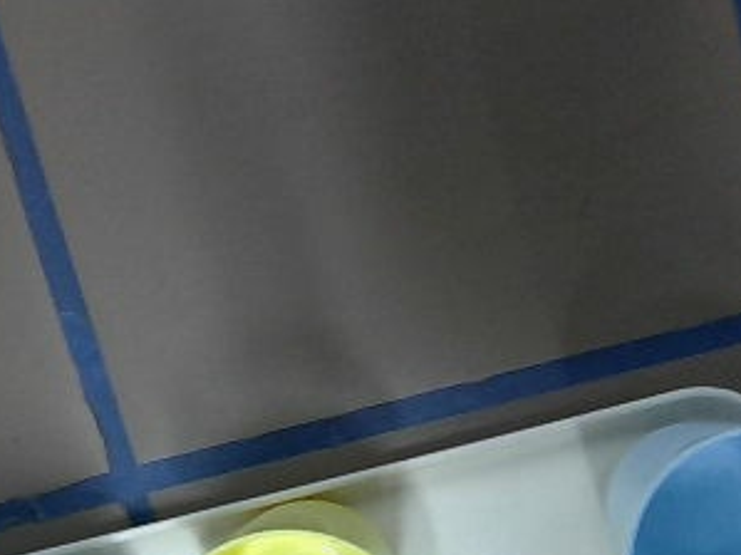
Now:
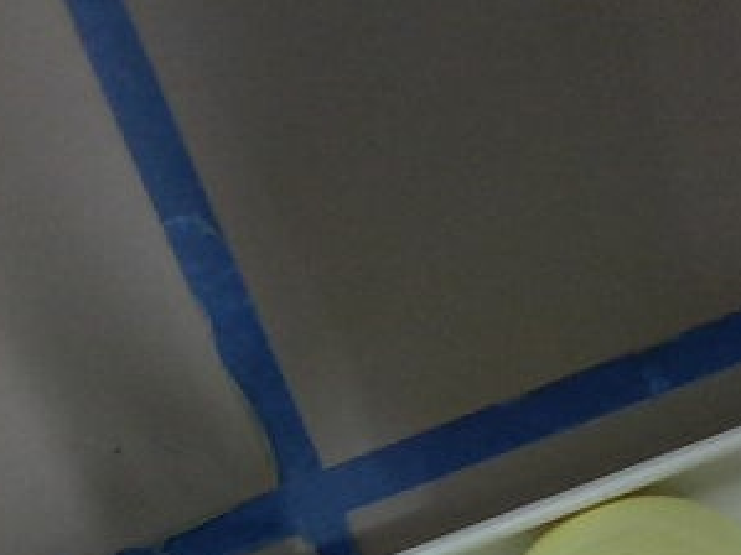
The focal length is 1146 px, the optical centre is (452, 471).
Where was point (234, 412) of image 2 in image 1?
[87, 426]
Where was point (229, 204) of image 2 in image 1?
[98, 308]
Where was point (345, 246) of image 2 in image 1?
[162, 340]
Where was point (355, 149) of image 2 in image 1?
[173, 288]
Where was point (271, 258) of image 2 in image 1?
[119, 341]
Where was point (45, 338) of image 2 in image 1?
out of view
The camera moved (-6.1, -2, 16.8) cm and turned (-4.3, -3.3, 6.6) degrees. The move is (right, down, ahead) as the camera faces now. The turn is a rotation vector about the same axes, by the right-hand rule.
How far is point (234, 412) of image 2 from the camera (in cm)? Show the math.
Same point in image 1: (87, 426)
Lens distortion: small
Without the rotation = (87, 426) rotated by (4.3, 3.3, -6.6) degrees = (149, 379)
Parallax in x = 149 - 234 = -85 px
Pixels from centre = 149 - 452 = -303 px
Depth = (focal length * move right - pixels from centre * move ahead) / parallax = (1146 * (-6.1) - (-303) * 16.8) / (-85) = (-6990.6 - (-5090.4)) / (-85) = -1900.2 / (-85) = 22.4 cm
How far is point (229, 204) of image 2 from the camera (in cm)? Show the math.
Same point in image 1: (98, 308)
Lens distortion: small
Without the rotation = (98, 308) rotated by (4.3, 3.3, -6.6) degrees = (144, 261)
Parallax in x = 144 - 229 = -85 px
Pixels from centre = 144 - 452 = -308 px
Depth = (focal length * move right - pixels from centre * move ahead) / parallax = (1146 * (-6.1) - (-308) * 16.8) / (-85) = (-6990.6 - (-5174.4)) / (-85) = -1816.2 / (-85) = 21.4 cm
